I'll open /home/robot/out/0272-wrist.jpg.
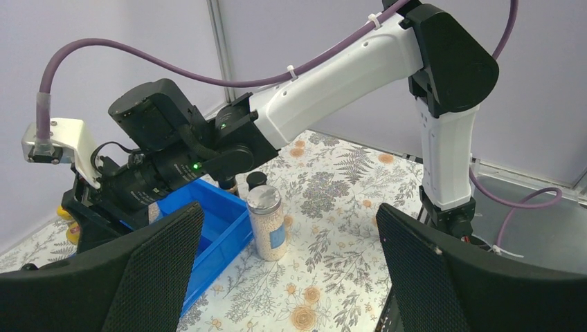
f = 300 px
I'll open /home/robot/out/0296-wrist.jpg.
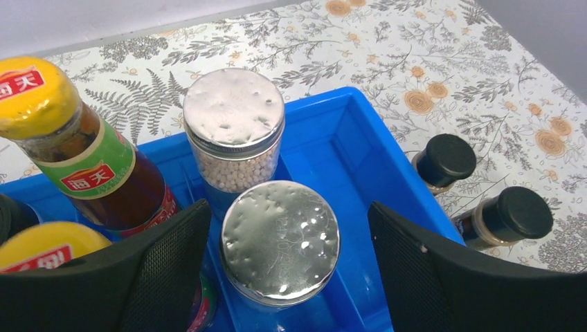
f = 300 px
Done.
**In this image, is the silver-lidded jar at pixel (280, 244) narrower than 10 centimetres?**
yes

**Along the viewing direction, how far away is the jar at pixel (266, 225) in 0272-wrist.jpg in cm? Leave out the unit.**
50.3

